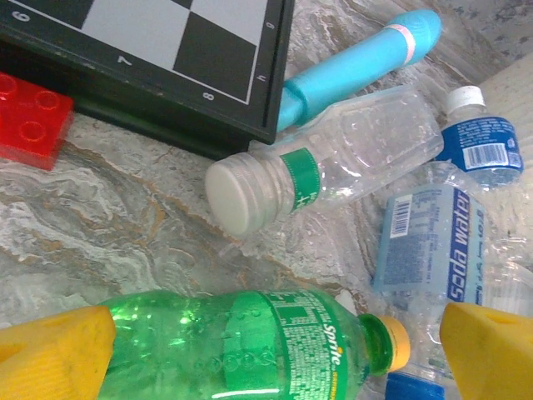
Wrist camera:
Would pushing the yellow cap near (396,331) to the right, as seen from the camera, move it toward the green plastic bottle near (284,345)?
no

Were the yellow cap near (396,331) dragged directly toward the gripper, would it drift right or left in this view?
left

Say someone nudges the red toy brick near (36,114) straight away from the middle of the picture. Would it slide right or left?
left

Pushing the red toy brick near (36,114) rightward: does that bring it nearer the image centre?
yes

